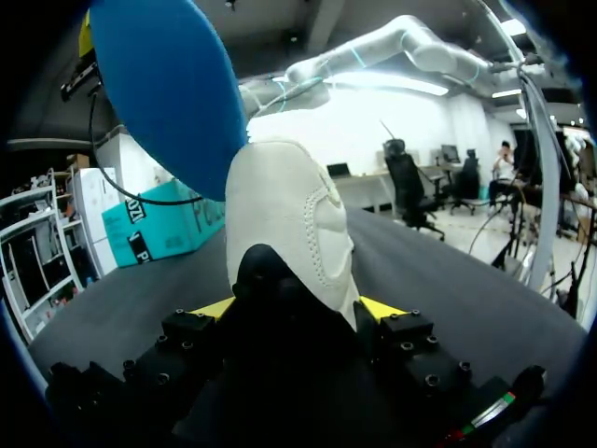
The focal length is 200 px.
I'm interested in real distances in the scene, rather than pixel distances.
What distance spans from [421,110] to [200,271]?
4.63 m

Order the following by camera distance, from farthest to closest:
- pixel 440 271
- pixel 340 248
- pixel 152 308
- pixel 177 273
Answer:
pixel 177 273 > pixel 152 308 > pixel 440 271 > pixel 340 248

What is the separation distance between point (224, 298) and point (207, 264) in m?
0.13

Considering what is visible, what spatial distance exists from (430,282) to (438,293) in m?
0.02

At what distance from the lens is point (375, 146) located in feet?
10.20

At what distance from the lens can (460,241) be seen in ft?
5.30

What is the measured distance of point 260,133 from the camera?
9.362 ft

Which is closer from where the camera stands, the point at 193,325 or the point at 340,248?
the point at 193,325

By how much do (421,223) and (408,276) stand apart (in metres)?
2.21

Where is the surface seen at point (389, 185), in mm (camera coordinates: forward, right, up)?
(3029, 1527, 737)

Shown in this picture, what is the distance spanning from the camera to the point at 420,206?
1735 millimetres

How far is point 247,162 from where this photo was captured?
8.4 centimetres

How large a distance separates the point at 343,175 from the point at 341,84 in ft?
6.00

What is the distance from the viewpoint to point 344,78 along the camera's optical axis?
2604 mm

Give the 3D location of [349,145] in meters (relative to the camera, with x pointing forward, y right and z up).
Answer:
(3.071, 0.857, 1.427)

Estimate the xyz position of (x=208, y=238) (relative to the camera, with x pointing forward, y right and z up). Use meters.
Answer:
(0.464, -0.230, -0.024)

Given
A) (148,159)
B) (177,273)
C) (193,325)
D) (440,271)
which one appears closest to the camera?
(193,325)

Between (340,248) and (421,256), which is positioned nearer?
(340,248)

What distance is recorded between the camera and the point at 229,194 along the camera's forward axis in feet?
0.29

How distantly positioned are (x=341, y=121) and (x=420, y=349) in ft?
11.64

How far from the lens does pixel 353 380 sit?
0.08m

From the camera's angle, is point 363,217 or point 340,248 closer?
point 340,248

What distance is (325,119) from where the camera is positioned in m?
2.95
